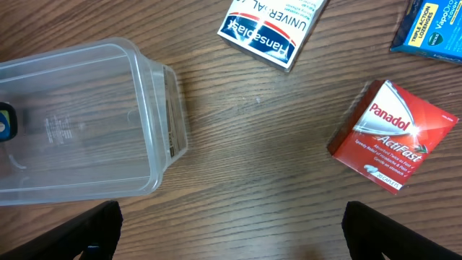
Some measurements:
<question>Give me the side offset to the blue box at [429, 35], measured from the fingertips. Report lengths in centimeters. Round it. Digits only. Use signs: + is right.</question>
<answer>17</answer>
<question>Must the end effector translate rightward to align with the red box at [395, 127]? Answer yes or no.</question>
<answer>Yes</answer>
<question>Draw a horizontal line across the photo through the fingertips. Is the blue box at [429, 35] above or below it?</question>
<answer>Above</answer>
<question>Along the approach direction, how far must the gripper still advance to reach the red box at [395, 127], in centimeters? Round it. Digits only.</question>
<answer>12</answer>
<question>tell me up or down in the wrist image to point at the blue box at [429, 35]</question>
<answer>up</answer>
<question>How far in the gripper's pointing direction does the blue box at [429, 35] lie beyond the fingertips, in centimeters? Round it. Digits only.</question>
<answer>15</answer>
